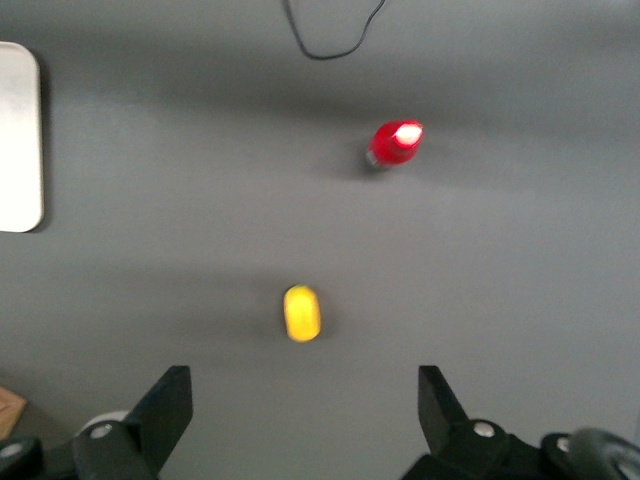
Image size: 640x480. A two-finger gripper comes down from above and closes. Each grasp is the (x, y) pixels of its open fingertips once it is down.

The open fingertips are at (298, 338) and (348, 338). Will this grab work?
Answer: No

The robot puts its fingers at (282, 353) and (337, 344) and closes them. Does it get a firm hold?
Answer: No

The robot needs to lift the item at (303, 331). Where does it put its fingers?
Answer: [[280, 313], [323, 307]]

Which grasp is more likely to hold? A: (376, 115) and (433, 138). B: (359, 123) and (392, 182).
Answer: A

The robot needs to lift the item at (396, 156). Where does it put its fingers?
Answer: [[383, 119], [412, 165]]

